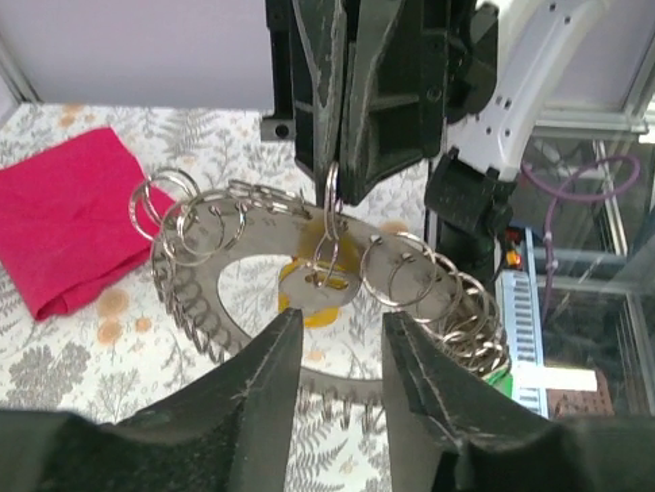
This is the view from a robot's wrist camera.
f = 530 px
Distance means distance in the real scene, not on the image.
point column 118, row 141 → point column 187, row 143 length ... 10 cm
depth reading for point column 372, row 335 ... 58 cm
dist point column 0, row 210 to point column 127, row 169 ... 18 cm
